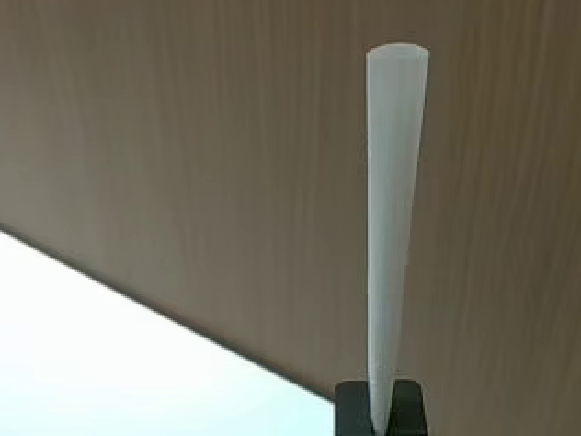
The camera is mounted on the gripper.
Please report the distance between the lens and the spot at pixel [572, 85]. -> Roughly 0.273 meters from the viewpoint.
How far off is the spot at pixel [436, 172] from whoever took this picture? -> Around 0.330 meters.
Please determine whether the spot at pixel [558, 177] is closer to the camera than the spot at pixel [429, 409]. -> Yes
Depth comparison between the spot at pixel [184, 435] and the spot at pixel [57, 140]: which is farther? -> It would be the spot at pixel [57, 140].
how far is the spot at pixel [247, 153] from the spot at pixel [558, 177] in real life -> ~0.171 meters
